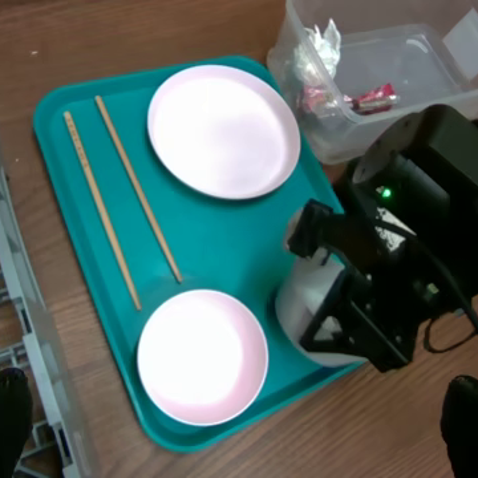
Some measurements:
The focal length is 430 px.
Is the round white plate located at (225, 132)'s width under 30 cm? yes
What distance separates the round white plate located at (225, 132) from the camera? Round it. 53 cm
